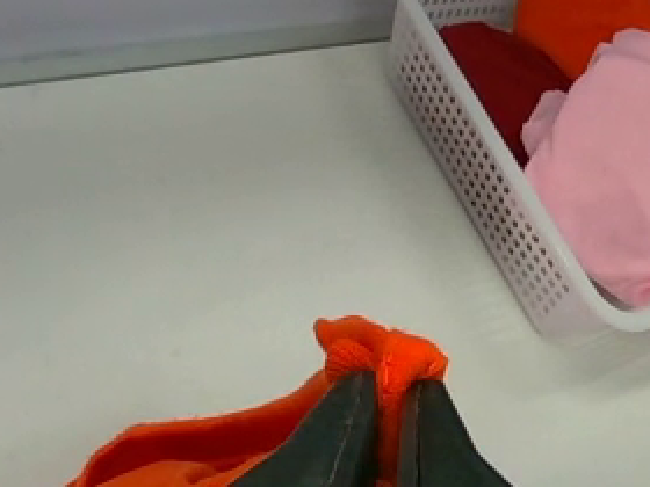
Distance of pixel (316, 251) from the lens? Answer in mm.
657 mm.
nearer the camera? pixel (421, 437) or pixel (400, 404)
Pixel (421, 437).
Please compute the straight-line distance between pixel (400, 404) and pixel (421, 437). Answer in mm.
28 mm.
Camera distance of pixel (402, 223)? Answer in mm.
700 mm.
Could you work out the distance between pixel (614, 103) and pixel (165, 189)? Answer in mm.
327 mm.
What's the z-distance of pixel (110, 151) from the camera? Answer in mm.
639 mm.
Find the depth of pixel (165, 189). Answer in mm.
640 mm.
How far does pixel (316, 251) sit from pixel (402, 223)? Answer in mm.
81 mm.
